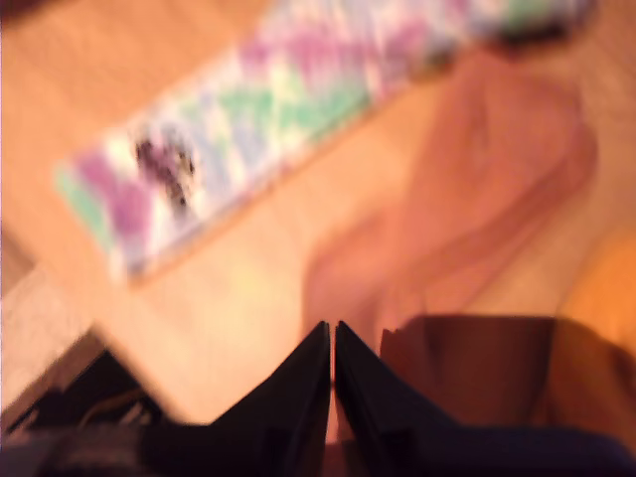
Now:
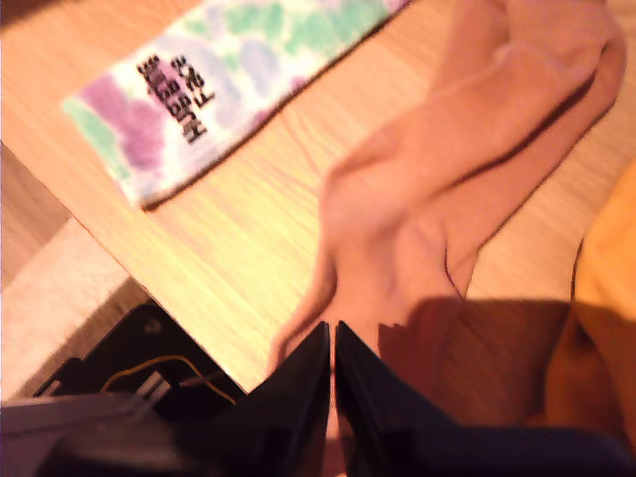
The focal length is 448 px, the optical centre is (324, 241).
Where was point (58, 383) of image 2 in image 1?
[36, 413]
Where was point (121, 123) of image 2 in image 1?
[111, 200]
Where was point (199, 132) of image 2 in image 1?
[187, 209]
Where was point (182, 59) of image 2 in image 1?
[175, 140]
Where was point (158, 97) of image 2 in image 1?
[148, 181]
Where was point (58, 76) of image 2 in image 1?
[53, 147]
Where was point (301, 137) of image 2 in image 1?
[286, 221]
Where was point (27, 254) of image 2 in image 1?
[12, 280]
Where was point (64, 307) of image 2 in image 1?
[45, 336]
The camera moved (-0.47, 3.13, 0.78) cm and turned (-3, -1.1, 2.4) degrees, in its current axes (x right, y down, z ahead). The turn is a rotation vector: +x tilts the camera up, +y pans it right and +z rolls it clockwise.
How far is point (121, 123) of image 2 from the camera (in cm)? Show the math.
Same point in image 1: (111, 200)
Lens distortion: small
Corrected for the turn = (111, 200) rotated by (3, 1.1, -2.4) degrees = (118, 185)
Parallax in y = 185 − 123 = 62 px
Pixels from centre = 185 − 241 = -56 px
Depth = (focal length × move down − pixels from centre × move ahead) / parallax = (448 × 3.13 − (-56) × 0.78) / 62 = (1402.24 − (-43.68)) / 62 = 1445.92 / 62 = 23.3 cm
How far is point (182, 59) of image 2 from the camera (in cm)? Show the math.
Same point in image 1: (175, 140)
Lens distortion: small
Corrected for the turn = (175, 140) rotated by (3, 1.1, -2.4) degrees = (178, 122)
Parallax in y = 122 − 59 = 63 px
Pixels from centre = 122 − 241 = -119 px
Depth = (focal length × move down − pixels from centre × move ahead) / parallax = (448 × 3.13 − (-119) × 0.78) / 63 = (1402.24 − (-92.82)) / 63 = 1495.06 / 63 = 23.7 cm
